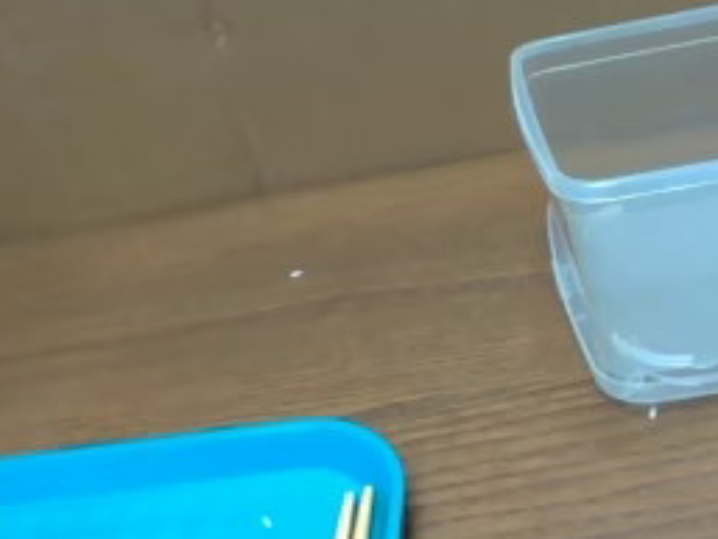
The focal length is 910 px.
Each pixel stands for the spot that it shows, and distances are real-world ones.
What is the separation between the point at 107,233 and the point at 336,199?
0.562ft

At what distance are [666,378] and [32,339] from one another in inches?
14.40

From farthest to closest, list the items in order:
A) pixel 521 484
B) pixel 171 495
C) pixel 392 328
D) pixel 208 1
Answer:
pixel 208 1, pixel 392 328, pixel 171 495, pixel 521 484

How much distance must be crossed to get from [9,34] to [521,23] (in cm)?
34.0

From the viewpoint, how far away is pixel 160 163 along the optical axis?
65.1cm

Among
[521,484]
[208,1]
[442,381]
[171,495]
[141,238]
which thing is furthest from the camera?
[141,238]

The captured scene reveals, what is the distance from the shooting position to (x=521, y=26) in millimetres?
575

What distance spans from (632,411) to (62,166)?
0.45 m

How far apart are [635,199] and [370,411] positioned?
0.16 m

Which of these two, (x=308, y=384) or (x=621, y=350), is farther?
(x=308, y=384)

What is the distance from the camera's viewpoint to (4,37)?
0.61 meters

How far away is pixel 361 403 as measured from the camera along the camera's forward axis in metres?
0.42

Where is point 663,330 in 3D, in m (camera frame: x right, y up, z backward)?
(0.123, -0.024, -0.362)

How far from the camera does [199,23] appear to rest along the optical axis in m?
0.59

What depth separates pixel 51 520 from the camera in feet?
1.31

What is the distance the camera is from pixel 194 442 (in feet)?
1.31

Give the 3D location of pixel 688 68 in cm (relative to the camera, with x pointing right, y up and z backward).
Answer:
(17.5, 10.6, -46.3)

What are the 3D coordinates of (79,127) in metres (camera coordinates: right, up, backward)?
(-0.195, 0.101, -0.642)

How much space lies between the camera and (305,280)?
536 mm

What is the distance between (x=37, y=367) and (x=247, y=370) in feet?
0.44

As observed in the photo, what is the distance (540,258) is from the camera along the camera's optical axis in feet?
1.62

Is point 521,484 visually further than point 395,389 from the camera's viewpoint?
No

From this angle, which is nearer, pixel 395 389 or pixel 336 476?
pixel 336 476
